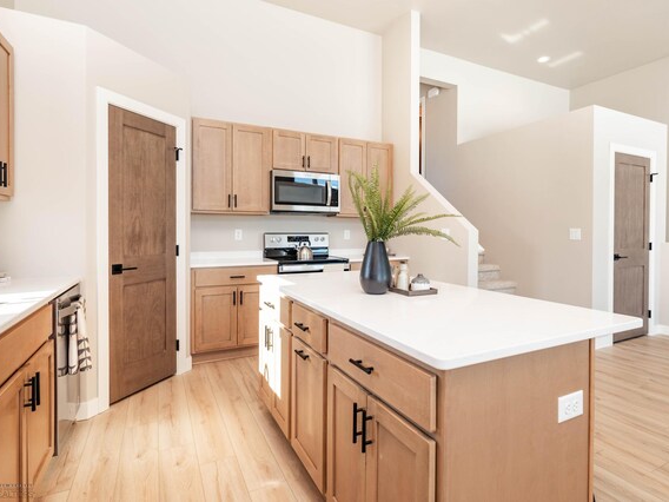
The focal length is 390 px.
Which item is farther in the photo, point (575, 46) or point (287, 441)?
point (575, 46)

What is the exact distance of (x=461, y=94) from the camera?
5828 mm

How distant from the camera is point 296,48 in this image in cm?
457

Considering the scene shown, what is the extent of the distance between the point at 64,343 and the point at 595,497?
2.82 metres

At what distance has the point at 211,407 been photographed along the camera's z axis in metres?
2.69

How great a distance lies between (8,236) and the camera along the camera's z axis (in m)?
2.40

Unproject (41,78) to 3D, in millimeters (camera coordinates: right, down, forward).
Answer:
(-1802, -1064, 2440)

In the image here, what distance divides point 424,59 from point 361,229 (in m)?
2.66

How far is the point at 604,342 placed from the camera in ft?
13.6

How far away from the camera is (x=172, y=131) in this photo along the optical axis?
10.5 feet

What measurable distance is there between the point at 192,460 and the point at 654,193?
5527 millimetres

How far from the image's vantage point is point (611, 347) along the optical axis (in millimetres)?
4141

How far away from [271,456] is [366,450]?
1.01 metres

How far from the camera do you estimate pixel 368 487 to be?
4.20ft

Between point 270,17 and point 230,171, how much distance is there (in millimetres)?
1938

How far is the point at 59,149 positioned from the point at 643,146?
5.73m

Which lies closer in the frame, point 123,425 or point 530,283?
point 123,425

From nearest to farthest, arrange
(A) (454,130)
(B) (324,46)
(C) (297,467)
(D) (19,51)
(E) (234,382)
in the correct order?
(C) (297,467)
(D) (19,51)
(E) (234,382)
(B) (324,46)
(A) (454,130)

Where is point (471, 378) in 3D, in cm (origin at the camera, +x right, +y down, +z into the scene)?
(37, 34, 103)

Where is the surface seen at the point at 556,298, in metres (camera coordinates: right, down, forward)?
(2.59, 0.56, 4.51)

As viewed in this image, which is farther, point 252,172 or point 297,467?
point 252,172

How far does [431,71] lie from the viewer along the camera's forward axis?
218 inches

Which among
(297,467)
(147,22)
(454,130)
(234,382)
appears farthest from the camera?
(454,130)
